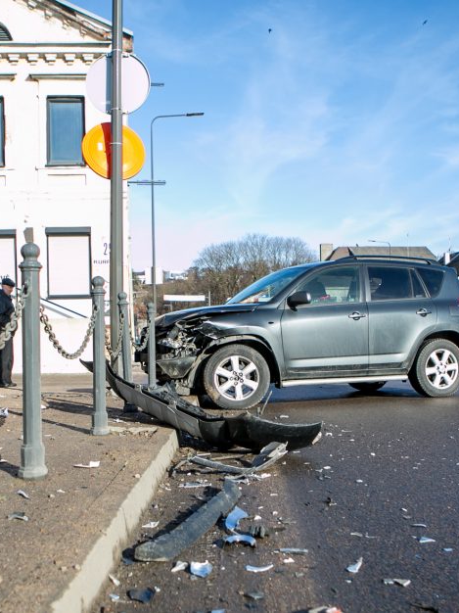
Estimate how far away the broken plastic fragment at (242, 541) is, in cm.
308.4
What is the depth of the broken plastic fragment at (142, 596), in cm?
248.2
